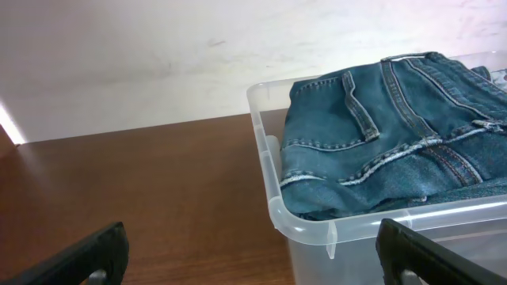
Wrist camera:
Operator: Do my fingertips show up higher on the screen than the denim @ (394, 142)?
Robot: no
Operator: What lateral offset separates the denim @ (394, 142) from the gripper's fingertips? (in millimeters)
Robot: right 113 mm
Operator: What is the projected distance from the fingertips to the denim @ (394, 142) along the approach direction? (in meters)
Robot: approx. 0.11 m
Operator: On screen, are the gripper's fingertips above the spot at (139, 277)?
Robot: yes
